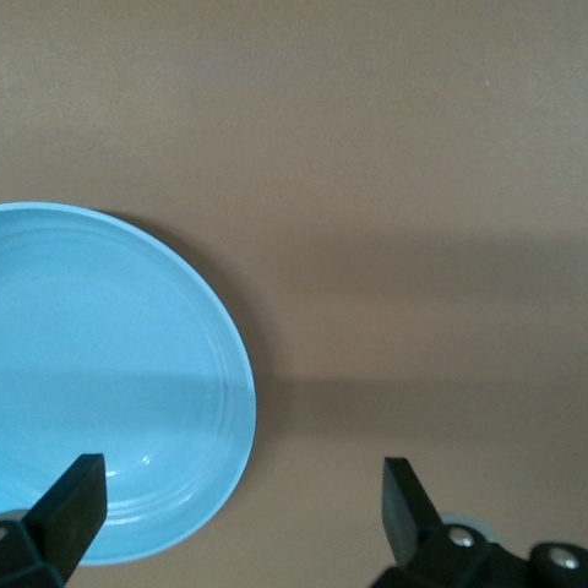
Q1. How far is the blue plate at x=52, y=336 from the end of the gripper fingers?
A1. roughly 0.146 meters

